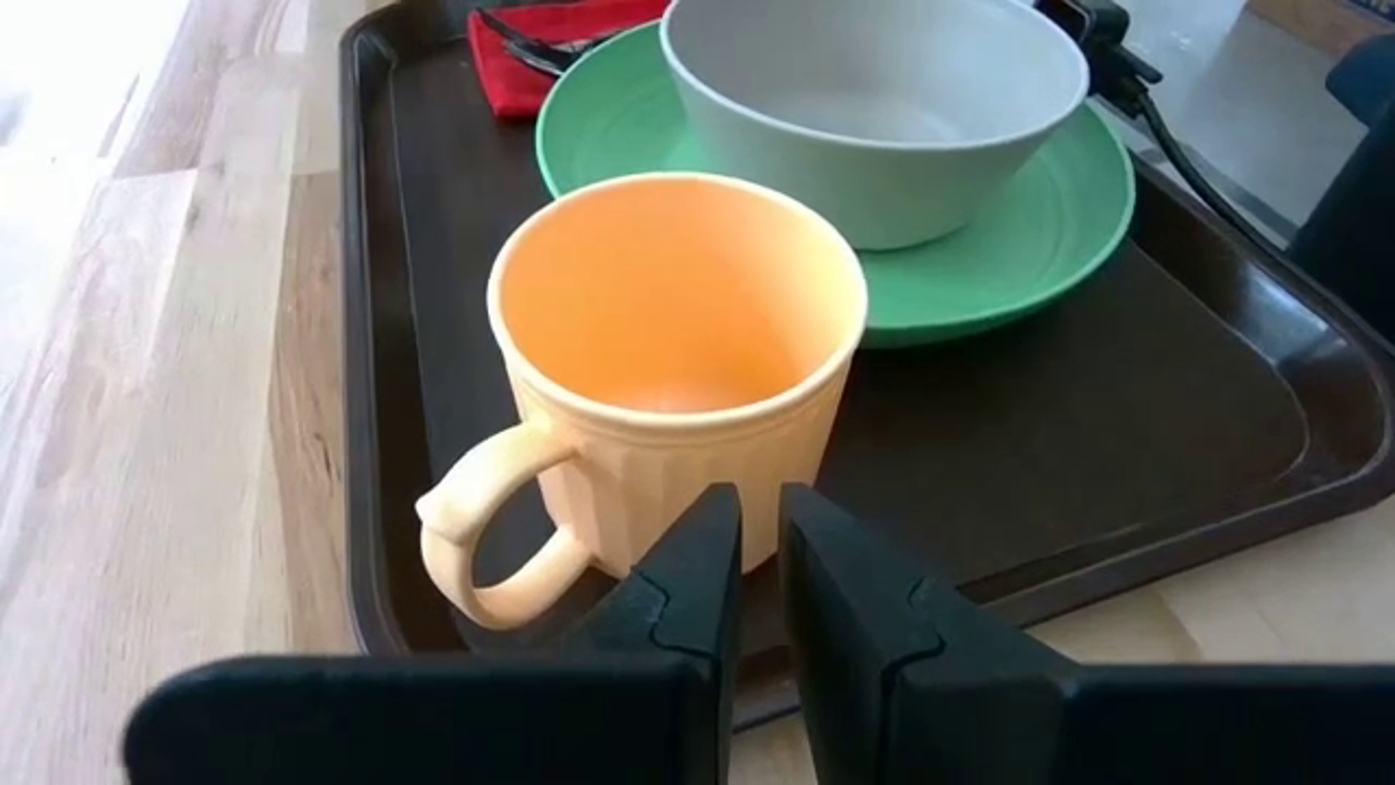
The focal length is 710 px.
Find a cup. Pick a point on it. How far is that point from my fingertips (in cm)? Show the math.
Where the fingertips would meet: at (767, 521), depth ≈ 11.0 cm
Cup: at (676, 297), depth ≈ 21.1 cm
Forward = object depth − fingertip depth = 21.1 − 11.0 = 10.1 cm
Right of the fingertips ≈ -1.8 cm
Down from the fingertips ≈ -4.9 cm
Total distance = √(forward² + right² + down²) = √(10.1² + (-1.8)² + (-4.9)²) = 11.4 cm
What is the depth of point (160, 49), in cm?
43.2
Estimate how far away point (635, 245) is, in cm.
19.6
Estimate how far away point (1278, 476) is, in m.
0.242
